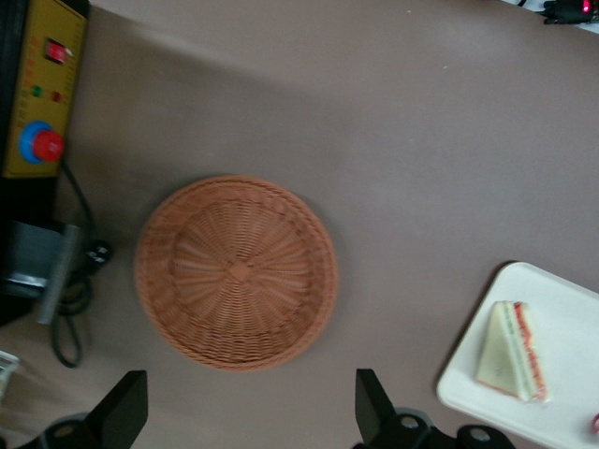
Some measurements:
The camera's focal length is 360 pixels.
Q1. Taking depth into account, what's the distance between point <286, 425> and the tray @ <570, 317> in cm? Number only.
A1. 49.3

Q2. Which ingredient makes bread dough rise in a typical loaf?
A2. Yeast

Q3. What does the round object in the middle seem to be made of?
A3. It seems to be made of woven wicker.

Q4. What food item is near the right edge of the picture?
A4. A wedge-shaped sandwich

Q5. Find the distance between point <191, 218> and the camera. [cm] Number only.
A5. 54.5

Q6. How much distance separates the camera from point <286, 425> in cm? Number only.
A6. 61.6

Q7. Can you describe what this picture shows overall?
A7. The camera looks down at a plain greyish-brown surface with a round woven basket near the middle. A white tray holding a wrapped sandwich is at the lower right, and a yellow and black control box with a red button is at the upper left. Two black gripper fingers reach in from the bottom edge.

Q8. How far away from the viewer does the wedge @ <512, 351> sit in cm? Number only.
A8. 53.2

